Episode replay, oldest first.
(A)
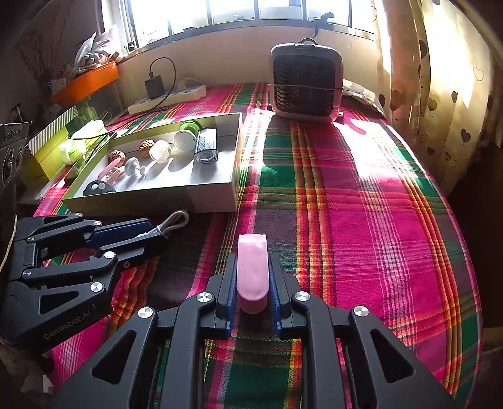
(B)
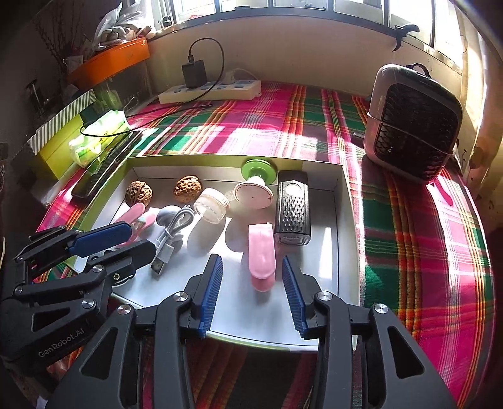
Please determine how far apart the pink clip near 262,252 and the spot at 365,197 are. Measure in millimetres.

Looks like 132 mm.

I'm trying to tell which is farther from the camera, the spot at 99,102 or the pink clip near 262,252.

The spot at 99,102, I'd say.

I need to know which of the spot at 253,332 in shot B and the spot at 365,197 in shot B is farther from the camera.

The spot at 365,197 in shot B sits farther back.

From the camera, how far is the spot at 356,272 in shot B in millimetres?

Somewhere near 101 mm.

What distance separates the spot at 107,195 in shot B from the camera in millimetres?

Approximately 173 mm.

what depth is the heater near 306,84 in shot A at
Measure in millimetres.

Its depth is about 236 mm.

